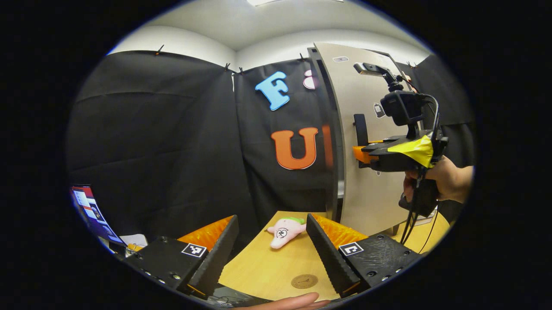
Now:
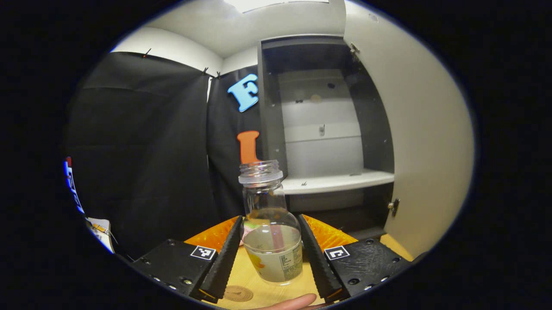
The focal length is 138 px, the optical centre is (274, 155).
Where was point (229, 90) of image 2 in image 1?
[257, 87]
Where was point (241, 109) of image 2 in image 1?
[273, 108]
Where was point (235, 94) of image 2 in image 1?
[264, 92]
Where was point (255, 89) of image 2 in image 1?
[285, 88]
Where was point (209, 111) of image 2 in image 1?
[238, 109]
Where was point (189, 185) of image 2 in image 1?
[226, 185]
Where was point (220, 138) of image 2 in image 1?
[253, 137]
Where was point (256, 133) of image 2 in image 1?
[290, 133]
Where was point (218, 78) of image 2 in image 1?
[241, 73]
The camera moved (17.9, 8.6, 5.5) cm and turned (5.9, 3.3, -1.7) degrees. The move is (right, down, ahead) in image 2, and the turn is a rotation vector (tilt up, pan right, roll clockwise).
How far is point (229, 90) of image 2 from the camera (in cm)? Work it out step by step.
Match in image 1: (257, 87)
Lens distortion: too large to triangulate
Estimated depth: about 93.4 cm
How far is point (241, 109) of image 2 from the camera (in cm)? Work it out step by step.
Match in image 1: (273, 108)
Lens distortion: too large to triangulate
Estimated depth: about 89.0 cm
